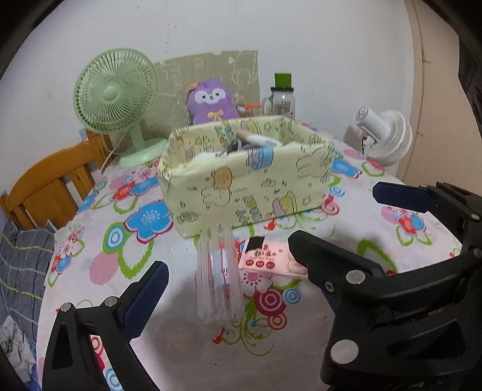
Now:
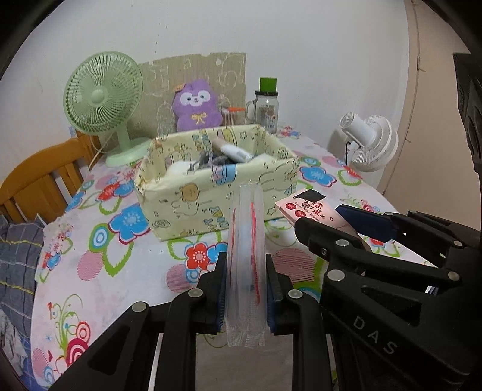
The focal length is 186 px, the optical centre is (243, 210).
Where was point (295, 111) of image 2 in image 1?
[310, 108]
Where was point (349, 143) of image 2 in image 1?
[365, 138]
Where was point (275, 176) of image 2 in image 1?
[312, 160]
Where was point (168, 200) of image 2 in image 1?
[197, 187]
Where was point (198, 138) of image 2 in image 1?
[221, 130]
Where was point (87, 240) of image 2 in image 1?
[100, 240]
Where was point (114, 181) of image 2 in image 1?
[129, 181]
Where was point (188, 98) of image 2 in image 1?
[203, 96]
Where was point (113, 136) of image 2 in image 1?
[125, 137]
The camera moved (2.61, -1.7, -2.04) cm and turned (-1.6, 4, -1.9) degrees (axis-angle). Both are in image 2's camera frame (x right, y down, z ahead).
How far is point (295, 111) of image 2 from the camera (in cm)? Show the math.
In image 1: (310, 108)
Lens distortion: too large to triangulate
Depth by eye: about 66.9 cm
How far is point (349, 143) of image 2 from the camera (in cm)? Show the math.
In image 1: (365, 138)
Lens distortion: too large to triangulate
Depth by eye: about 67.0 cm
